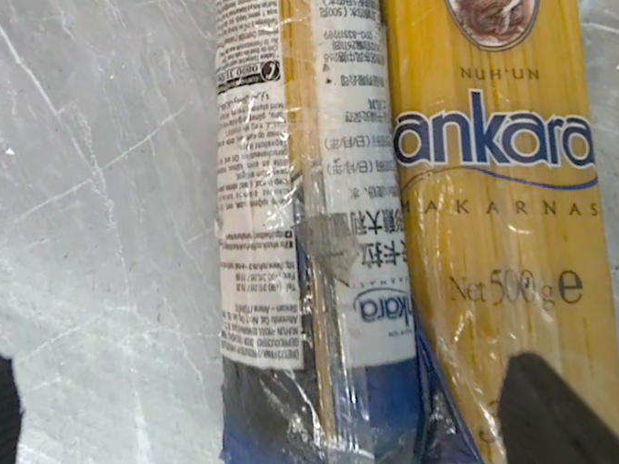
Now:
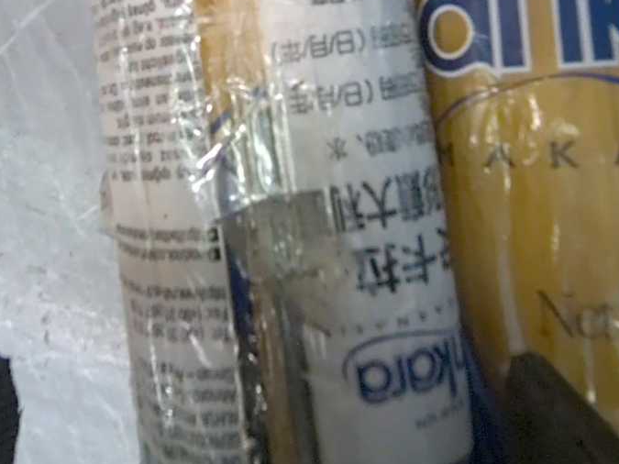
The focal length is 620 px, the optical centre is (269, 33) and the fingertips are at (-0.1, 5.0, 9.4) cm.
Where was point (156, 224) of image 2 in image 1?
[256, 229]
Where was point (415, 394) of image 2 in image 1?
[388, 319]
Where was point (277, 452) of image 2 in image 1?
[318, 344]
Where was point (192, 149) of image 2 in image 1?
[281, 189]
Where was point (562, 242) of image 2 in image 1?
[461, 251]
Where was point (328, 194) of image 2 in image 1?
[349, 215]
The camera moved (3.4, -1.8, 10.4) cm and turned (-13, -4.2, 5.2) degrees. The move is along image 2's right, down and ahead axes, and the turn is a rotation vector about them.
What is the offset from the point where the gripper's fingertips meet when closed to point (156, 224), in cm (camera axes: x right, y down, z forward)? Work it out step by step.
Match in image 1: (256, 229)
Lens distortion: small
Without the rotation = (256, 229) rotated by (13, 4.2, -5.2) degrees = (312, 81)
Disparity in x = 312 - 156 = 156 px
Pixels from centre = 312 - 269 = 43 px
Depth = (focal length * move right - pixels from centre * move ahead) / disparity = (620 * 3.4 - 43 * 10.4) / 156 = (2108 - 447.2) / 156 = 1660.8 / 156 = 10.6 cm
Right of the camera ≈ -1.9 cm
Down from the camera ≈ 3.1 cm
Offset = (right, down, depth) - fingertips = (-1.9, 3.1, 10.6) - (-0.1, 5.0, 9.4) = (-1.8, -1.9, 1.2) cm
Would closing now pinch that exact spot? no
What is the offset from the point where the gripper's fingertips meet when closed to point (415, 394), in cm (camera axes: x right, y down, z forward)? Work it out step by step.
Match in image 1: (388, 319)
Lens distortion: small
Without the rotation = (388, 319) rotated by (13, 4.2, -5.2) degrees = (444, 153)
Disparity in y = 153 - 394 = -241 px
Pixels from centre = 153 - 33 = 120 px
Depth = (focal length * move down - pixels from centre * move ahead) / disparity = (620 * (-1.8) - 120 * 10.4) / (-241) = (-1116 - 1248) / (-241) = -2364 / (-241) = 9.8 cm
Right of the camera ≈ 2.3 cm
Down from the camera ≈ 5.4 cm
Offset = (right, down, depth) - fingertips = (2.3, 5.4, 9.8) - (-0.1, 5.0, 9.4) = (2.4, 0.4, 0.4) cm
Would closing now pinch that exact spot? maybe
